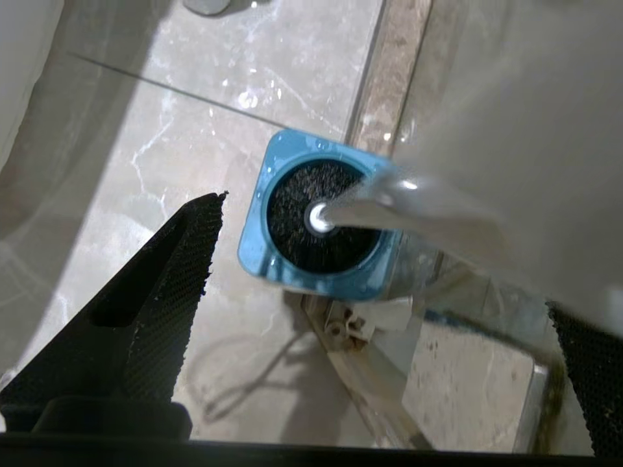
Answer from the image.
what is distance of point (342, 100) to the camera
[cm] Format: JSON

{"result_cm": 46.3}

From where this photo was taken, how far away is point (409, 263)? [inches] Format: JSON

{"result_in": 11.5}

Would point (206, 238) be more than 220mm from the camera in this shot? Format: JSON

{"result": false}

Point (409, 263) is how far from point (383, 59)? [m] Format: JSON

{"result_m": 0.235}

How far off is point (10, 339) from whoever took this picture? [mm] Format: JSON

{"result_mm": 426}

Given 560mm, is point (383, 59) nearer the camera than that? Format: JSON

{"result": true}

